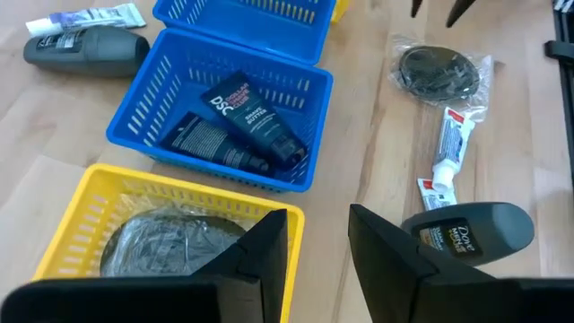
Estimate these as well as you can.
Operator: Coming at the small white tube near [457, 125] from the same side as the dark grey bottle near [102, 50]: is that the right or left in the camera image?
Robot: left
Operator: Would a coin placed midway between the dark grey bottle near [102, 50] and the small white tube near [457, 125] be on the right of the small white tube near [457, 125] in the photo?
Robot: no
